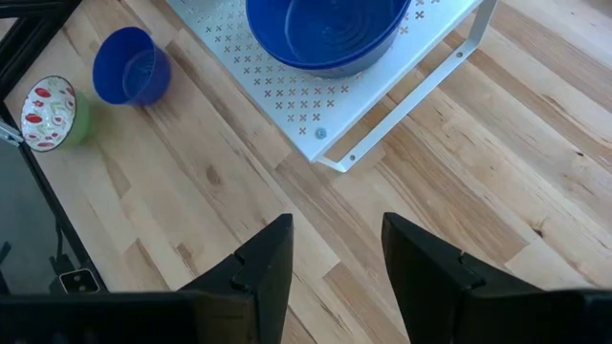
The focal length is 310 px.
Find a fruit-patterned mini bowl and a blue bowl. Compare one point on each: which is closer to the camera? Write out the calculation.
Fruit-patterned mini bowl: at (55, 105), depth ≈ 51.9 cm
Blue bowl: at (328, 37), depth ≈ 24.8 cm
Compare the depths: 24.8 < 51.9
Answer: blue bowl
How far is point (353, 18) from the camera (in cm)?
24.3
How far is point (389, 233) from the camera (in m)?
0.095
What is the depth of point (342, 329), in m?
0.363
